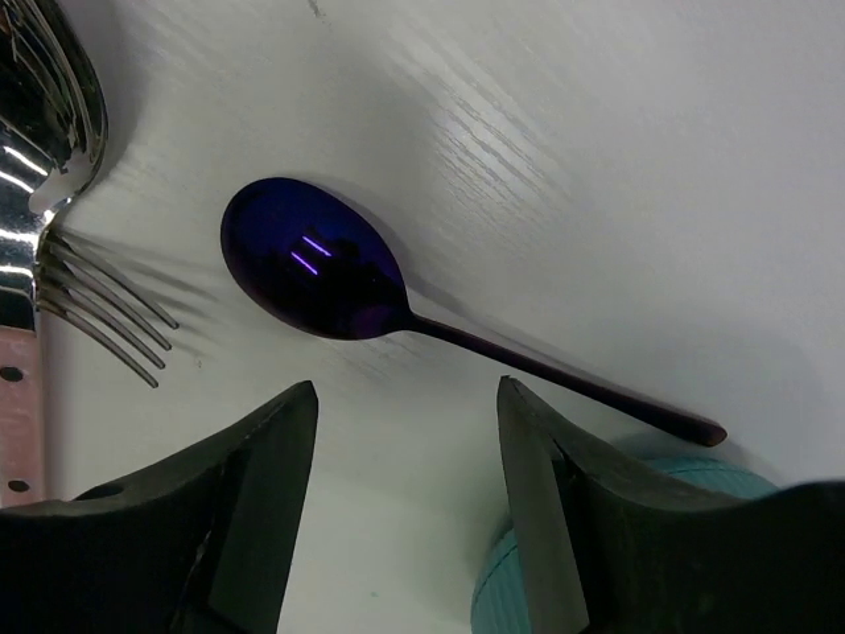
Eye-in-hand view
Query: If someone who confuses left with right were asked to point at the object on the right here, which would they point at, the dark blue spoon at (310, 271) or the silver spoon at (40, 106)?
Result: the silver spoon
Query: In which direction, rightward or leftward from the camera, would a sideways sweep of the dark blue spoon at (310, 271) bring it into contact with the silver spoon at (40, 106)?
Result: leftward
